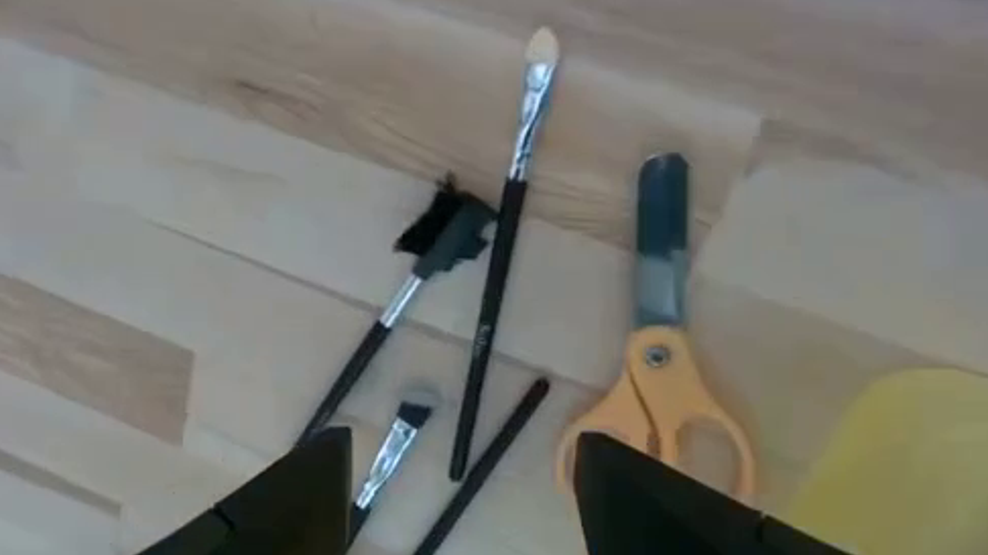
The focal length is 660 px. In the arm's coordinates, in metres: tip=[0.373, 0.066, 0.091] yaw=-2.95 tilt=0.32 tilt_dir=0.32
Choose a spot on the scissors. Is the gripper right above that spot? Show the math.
Scissors: at (657, 399)
Spot straight below the gripper: (546, 280)
Error right in the image: about 0.035 m
Error up in the image: about -0.032 m
Image right, in the arm's axes = (cos(yaw), sin(yaw)) = (cos(-2.95), sin(-2.95)) = (-0.982, -0.190)
Image up, in the arm's axes = (-sin(yaw), cos(yaw)) = (0.190, -0.982)
Move = error right * image right + error up * image up = 0.035 * (-0.982, -0.190) + (-0.032) * (0.190, -0.982) = (-0.040, 0.025) m
Goal = tip + move = (0.373, 0.066) + (-0.040, 0.025) = (0.333, 0.091) m
Distance to move = sqrt((-0.040)^2 + 0.025^2) = 0.047 m
Lined up (within 0.02 m)? 0.047 >= 0.02, so no
